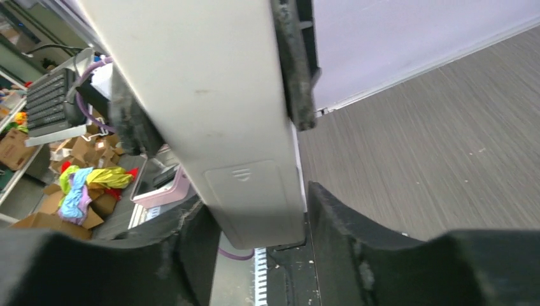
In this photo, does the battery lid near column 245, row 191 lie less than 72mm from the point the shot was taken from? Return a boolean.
false
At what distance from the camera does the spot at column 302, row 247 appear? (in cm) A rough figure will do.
54cm
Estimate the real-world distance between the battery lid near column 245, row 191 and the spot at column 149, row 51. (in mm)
56mm
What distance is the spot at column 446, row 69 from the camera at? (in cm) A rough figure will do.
61cm
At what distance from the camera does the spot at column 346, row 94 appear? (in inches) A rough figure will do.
31in
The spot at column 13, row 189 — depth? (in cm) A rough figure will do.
295cm
